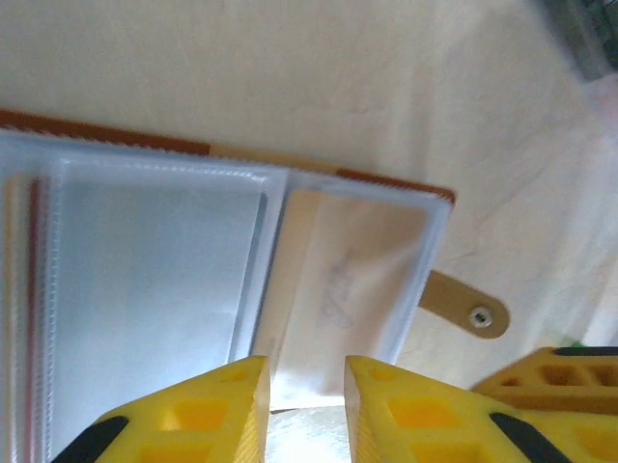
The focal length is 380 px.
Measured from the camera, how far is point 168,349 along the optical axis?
115 millimetres

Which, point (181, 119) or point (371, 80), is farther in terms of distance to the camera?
point (371, 80)

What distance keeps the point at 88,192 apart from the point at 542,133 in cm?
21.9

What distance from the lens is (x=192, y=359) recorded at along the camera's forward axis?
0.396 feet

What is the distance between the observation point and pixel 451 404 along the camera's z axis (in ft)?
0.22

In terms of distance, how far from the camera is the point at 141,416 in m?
0.06

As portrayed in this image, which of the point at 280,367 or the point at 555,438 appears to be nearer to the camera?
the point at 555,438

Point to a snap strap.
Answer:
[468,307]

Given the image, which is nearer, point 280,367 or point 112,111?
point 112,111

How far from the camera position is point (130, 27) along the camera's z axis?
85 mm

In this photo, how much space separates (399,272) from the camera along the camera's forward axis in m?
0.14

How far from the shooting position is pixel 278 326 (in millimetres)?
135

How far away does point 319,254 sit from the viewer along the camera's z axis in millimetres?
130

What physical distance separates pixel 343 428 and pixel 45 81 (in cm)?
20.7

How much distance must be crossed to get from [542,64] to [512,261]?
4.84 inches

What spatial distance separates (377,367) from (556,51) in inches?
7.35

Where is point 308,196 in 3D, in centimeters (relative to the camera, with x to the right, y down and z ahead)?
(0.2, -1.2, 12.2)

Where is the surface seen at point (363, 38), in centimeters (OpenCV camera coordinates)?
(1.9, -6.2, 11.9)
